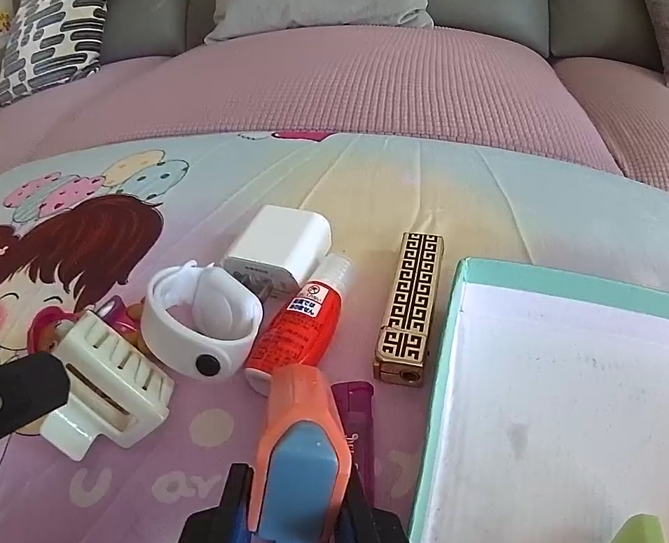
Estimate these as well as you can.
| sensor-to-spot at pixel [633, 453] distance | 5 in |
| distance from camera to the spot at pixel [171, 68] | 25 in |
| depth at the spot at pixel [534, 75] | 20 in |
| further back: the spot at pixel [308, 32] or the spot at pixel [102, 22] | The spot at pixel [102, 22] |
